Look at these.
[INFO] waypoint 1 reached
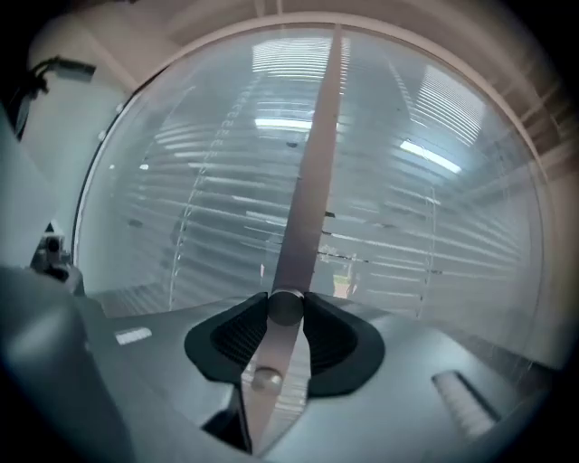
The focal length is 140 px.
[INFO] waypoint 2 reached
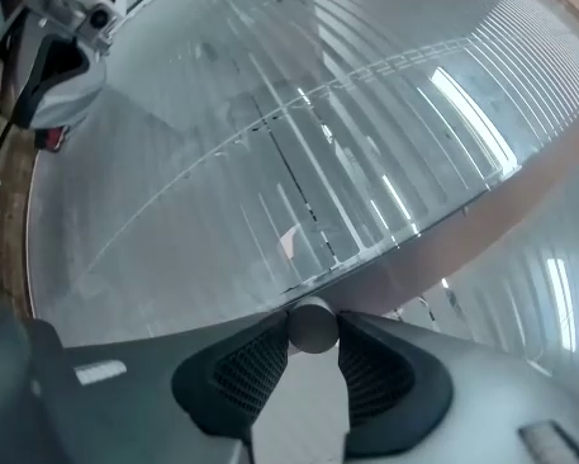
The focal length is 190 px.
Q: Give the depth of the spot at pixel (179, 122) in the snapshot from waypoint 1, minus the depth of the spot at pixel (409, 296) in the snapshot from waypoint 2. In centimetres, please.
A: 10.9 cm
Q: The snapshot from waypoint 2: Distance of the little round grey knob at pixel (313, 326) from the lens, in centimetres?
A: 10.1 cm
